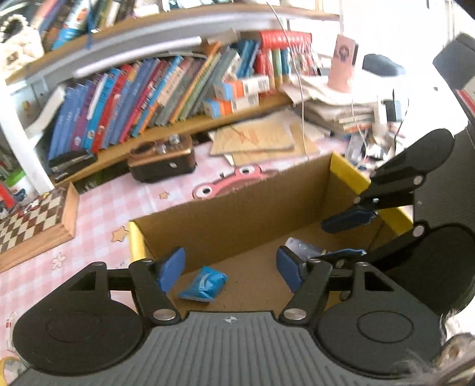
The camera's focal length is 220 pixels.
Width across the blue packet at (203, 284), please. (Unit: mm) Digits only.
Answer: 32
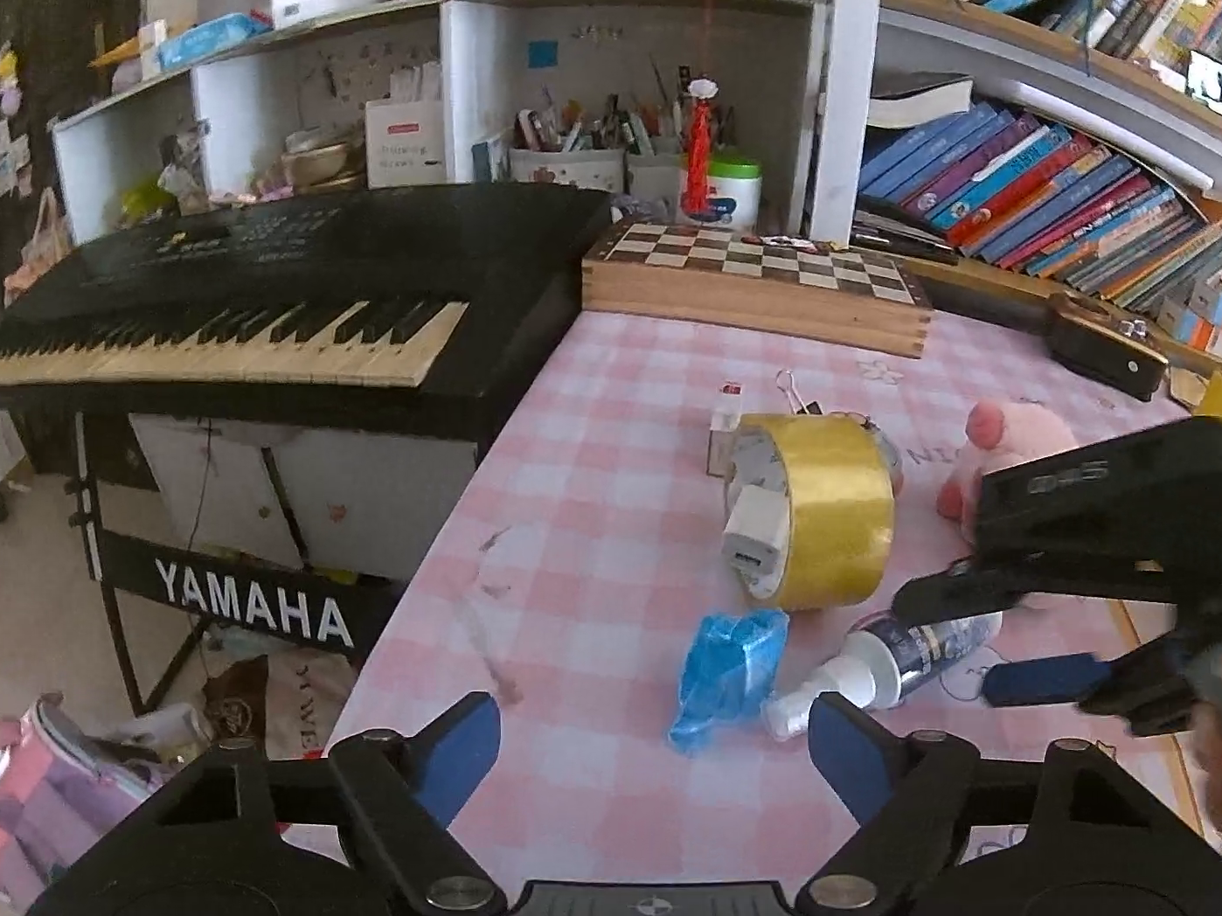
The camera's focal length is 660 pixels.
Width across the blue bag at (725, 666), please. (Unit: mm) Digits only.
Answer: 35
